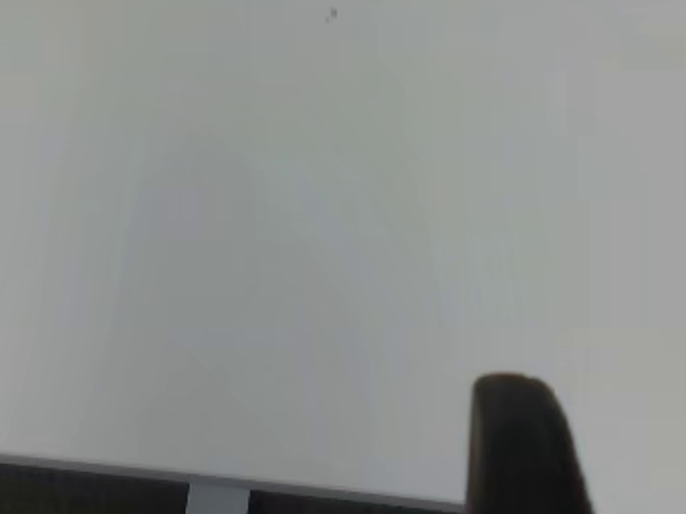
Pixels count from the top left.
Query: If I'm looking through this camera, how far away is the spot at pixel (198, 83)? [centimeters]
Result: Around 53.4 centimeters.
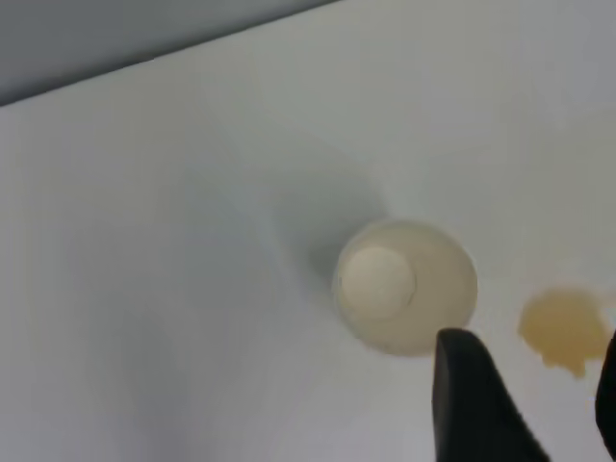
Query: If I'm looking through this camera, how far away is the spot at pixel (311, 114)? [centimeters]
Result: Around 47.9 centimeters.
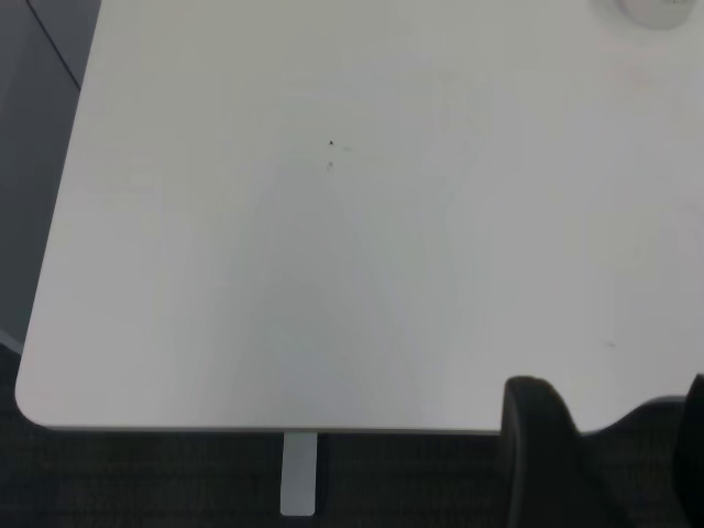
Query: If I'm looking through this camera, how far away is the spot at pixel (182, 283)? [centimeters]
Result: Around 50.6 centimeters.
